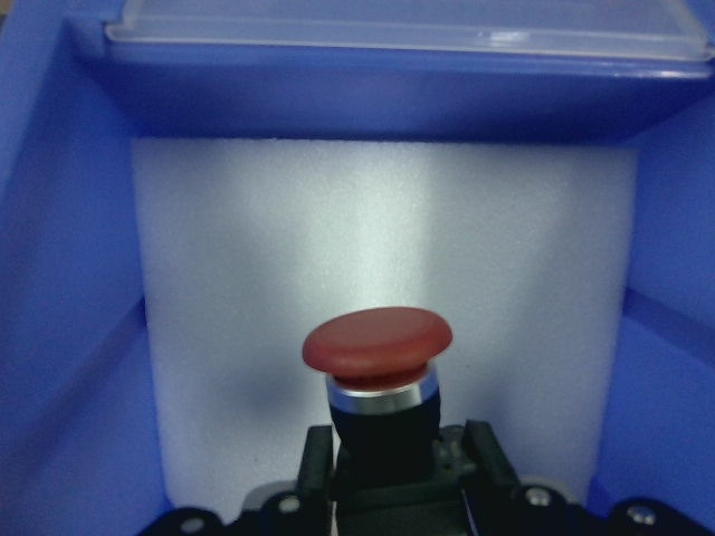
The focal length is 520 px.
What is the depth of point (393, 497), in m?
0.13
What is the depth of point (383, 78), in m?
0.14
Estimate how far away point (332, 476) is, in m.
0.14
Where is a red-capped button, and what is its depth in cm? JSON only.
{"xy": [373, 348], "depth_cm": 13.4}
